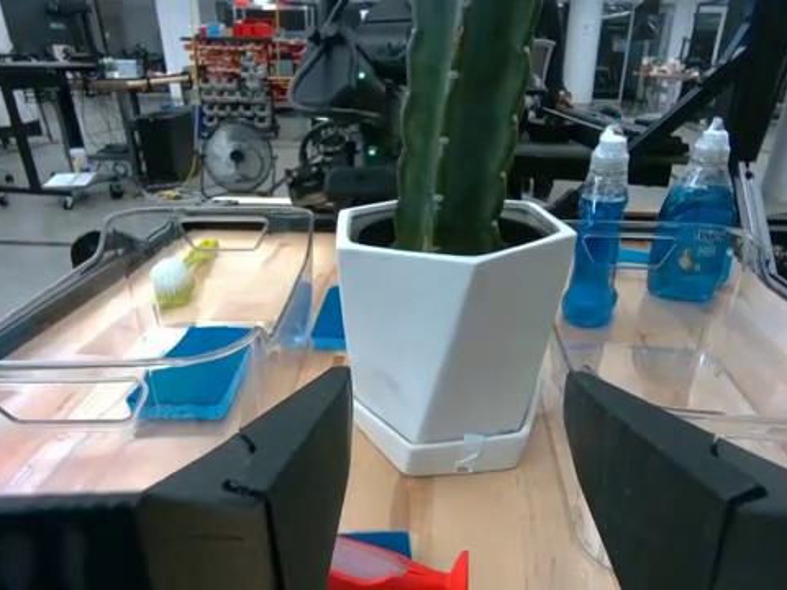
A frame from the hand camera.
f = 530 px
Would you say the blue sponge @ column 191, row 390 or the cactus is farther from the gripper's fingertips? The blue sponge.
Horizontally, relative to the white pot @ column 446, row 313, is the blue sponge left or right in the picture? Left.
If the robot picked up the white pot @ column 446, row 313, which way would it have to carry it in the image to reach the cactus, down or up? Up.
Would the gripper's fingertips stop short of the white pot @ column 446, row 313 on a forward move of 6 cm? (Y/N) Y.
